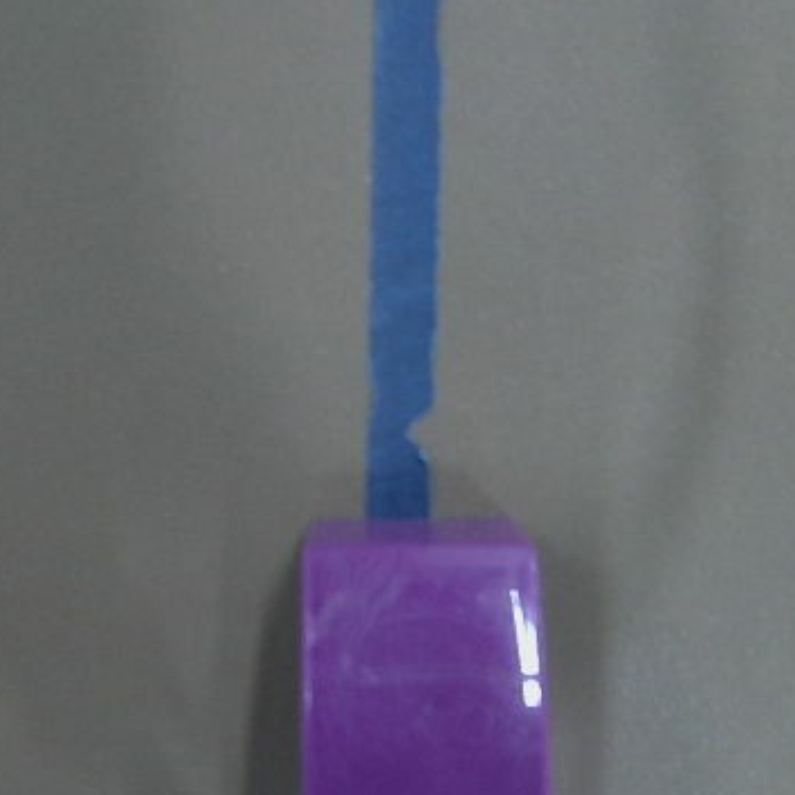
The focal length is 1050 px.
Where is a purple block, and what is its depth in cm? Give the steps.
Position in the image: (424, 705)
Edges: (304, 763), (549, 763)
Apparent span = 549 - 304 = 245 px
Actual span ≈ 3.0 cm
Distance = focal length * actual span / apparent span = 1050 * 3.0 / 245 = 12.9 cm
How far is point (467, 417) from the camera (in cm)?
15.7
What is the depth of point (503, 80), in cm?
15.1
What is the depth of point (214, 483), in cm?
15.9
